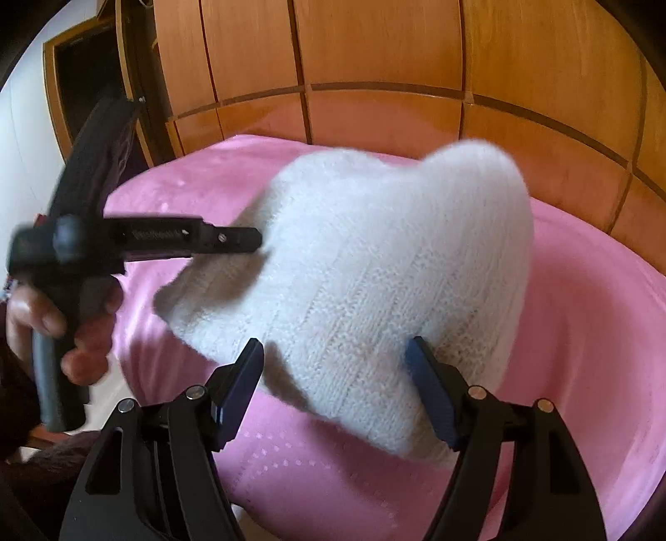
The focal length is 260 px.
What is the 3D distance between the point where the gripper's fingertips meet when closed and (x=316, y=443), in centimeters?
7.6

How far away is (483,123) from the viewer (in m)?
0.37

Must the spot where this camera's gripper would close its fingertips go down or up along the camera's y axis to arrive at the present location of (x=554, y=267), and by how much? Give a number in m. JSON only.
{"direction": "up", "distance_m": 0.049}

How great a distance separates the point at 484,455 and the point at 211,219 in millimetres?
392

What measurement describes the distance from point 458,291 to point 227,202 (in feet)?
1.18

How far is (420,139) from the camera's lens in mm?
473

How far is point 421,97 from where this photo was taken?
1.324ft

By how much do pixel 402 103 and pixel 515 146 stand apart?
24.9 cm

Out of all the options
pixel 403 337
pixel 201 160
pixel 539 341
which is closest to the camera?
pixel 403 337

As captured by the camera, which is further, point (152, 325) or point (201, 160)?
point (201, 160)

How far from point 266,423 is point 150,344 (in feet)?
0.45

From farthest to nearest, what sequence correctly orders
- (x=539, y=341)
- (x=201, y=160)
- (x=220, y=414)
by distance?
(x=201, y=160) > (x=539, y=341) > (x=220, y=414)

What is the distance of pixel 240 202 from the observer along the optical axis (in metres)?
0.37

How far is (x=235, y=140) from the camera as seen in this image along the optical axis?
67.1 cm

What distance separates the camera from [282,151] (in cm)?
55.5

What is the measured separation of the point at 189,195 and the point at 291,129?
1.207 ft

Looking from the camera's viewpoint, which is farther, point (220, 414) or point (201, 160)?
point (201, 160)

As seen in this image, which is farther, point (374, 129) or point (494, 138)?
point (374, 129)

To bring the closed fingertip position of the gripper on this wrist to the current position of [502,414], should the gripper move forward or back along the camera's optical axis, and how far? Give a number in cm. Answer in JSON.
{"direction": "back", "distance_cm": 6.9}

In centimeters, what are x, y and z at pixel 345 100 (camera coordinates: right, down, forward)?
(2.5, -41.1, 48.9)

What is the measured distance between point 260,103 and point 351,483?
0.83 metres

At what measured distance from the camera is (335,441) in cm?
14.5

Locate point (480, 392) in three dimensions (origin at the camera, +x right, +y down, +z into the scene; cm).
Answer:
(5.0, 3.9, 7.1)

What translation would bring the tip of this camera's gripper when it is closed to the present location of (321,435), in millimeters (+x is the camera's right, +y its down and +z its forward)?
(-10, 69, 20)

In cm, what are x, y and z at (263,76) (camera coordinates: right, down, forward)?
(-19.6, -55.6, 52.8)

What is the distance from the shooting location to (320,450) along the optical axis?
0.14 meters

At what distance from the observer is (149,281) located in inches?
10.00
